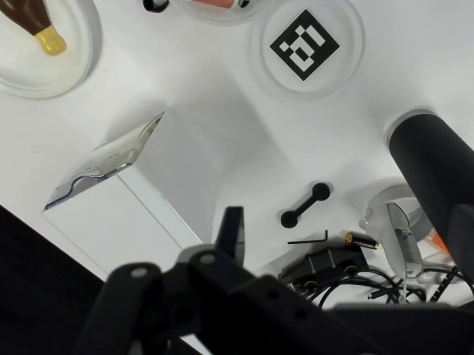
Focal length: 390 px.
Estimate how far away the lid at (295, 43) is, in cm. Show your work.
Actual size ~ 12.4 cm
Endpoints: (251, 43), (364, 43)
Size in pixels = 364 - 251 = 113 px
Distance = focal length * actual size / size in pixels = 390 * 12.4 / 113 = 42.8 cm
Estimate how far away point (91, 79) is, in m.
0.44
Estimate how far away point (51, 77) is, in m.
0.43
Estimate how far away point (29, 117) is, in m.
0.46
